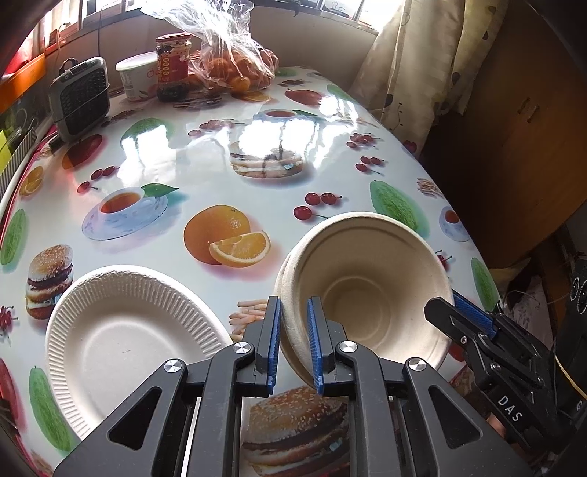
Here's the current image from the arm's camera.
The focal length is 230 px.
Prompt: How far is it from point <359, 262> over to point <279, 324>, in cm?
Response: ~9.1 centimetres

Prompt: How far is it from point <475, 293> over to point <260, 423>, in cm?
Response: ~31.6 centimetres

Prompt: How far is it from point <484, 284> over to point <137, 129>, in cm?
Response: ~59.7 centimetres

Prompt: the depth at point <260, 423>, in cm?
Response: ~13.1 centimetres

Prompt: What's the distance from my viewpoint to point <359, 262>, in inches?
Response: ~6.6 inches

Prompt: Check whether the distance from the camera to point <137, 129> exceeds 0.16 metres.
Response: yes

